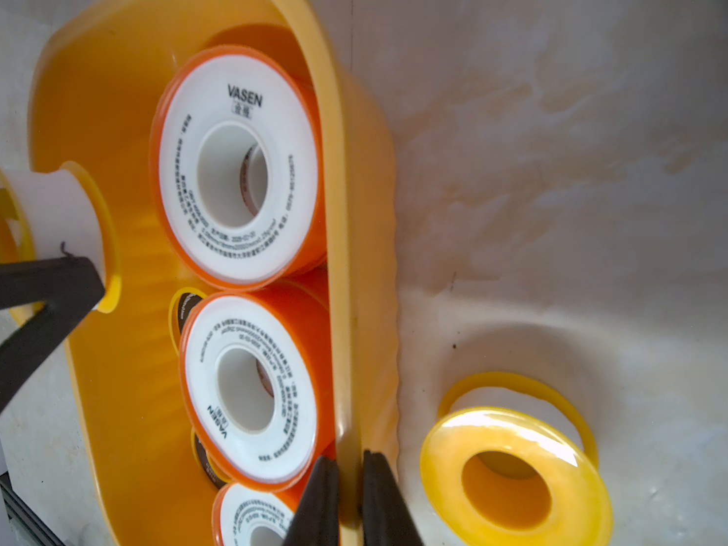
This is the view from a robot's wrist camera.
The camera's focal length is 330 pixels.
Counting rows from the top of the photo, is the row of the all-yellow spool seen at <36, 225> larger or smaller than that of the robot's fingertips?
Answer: The row number is smaller for the all-yellow spool seen at <36, 225>.
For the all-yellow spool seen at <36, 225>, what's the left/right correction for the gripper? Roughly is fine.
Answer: Looks like 0.11 m to the left.
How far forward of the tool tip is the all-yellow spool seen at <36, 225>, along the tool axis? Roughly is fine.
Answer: Roughly 0.04 m ahead of the tips.
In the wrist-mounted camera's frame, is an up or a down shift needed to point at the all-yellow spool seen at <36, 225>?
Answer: In the picture, up.
